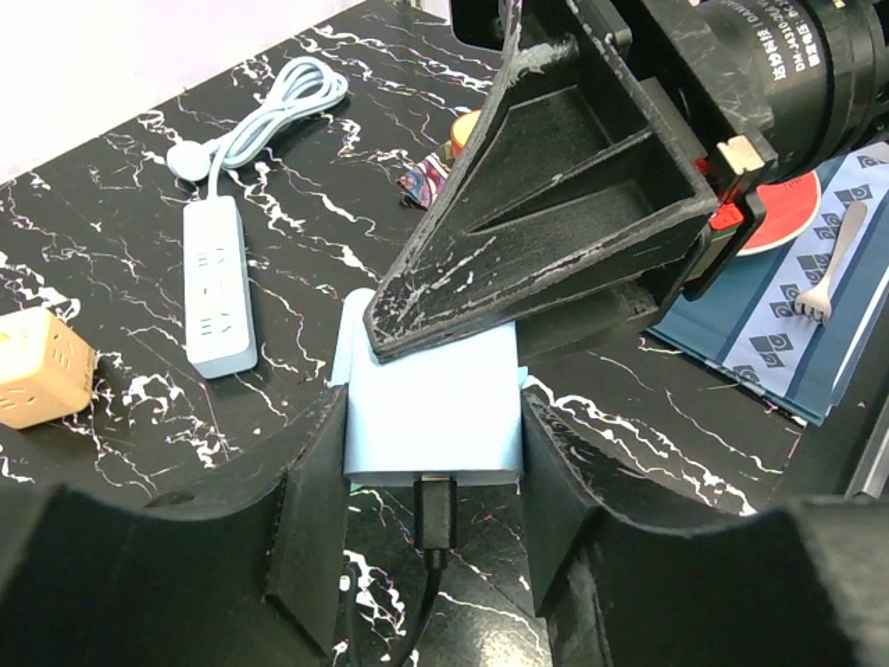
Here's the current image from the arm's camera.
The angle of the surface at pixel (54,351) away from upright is 5°.
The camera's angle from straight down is 36°.
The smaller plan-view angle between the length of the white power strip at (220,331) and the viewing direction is 15°.
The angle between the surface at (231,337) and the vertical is 89°.
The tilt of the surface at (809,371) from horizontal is 7°.
